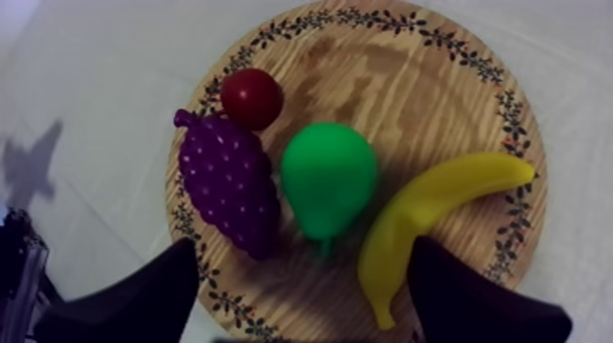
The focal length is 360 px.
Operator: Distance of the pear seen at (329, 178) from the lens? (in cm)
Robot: Approximately 23.4 cm.
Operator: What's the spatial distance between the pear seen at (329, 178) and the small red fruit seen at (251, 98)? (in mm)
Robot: Approximately 94 mm.
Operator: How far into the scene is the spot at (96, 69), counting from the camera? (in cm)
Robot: Approximately 38.3 cm.
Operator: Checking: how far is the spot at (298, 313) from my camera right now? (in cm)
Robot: Approximately 25.8 cm.
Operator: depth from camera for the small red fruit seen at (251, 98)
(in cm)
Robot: Approximately 27.2 cm.
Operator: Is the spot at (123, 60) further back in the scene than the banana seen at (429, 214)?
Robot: Yep.
